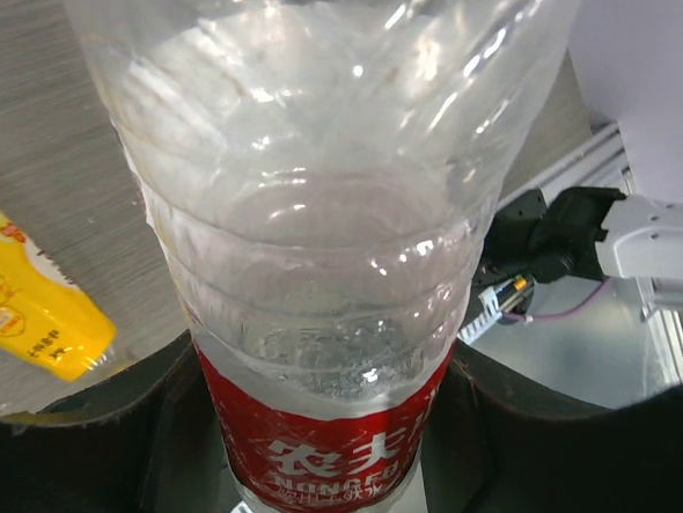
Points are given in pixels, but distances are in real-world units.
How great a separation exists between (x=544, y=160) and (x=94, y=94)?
0.53m

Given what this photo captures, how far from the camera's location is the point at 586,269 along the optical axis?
0.43m

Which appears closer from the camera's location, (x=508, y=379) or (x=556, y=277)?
(x=508, y=379)

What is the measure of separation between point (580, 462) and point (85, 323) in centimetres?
31.8

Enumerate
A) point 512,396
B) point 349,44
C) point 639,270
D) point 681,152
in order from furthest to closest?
point 681,152 → point 639,270 → point 512,396 → point 349,44

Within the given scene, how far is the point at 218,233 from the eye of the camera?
0.167ft

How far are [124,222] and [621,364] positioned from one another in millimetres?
716

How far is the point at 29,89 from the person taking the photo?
321mm

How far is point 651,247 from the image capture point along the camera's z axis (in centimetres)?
38.0

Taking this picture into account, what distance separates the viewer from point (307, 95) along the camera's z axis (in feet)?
0.16

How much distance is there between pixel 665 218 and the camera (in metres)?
0.38

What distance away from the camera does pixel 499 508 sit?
0.226 ft

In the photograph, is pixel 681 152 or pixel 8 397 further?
pixel 681 152

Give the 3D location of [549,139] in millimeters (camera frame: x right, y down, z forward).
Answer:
(275, -155, 607)

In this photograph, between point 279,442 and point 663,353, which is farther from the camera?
point 663,353

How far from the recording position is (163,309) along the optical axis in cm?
36.7

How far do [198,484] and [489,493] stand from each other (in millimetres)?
61

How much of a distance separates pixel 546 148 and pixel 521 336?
0.817ft

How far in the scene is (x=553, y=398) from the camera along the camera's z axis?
0.08 meters

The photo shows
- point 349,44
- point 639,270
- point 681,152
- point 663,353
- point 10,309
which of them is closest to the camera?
point 349,44

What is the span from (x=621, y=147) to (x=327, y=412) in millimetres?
784

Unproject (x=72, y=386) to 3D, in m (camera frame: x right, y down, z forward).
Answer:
(-0.203, 0.098, 0.334)

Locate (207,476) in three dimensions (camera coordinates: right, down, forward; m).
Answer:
(-0.031, 0.051, 0.103)
